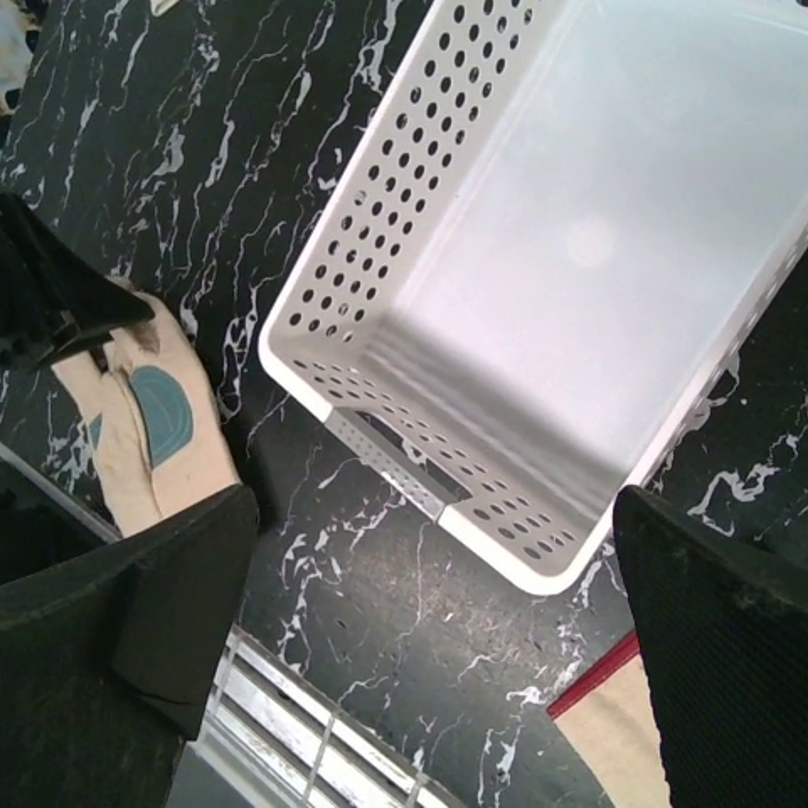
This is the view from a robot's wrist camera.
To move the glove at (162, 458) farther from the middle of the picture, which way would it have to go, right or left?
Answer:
Left.
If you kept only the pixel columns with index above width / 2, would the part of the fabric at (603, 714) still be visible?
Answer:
Yes.
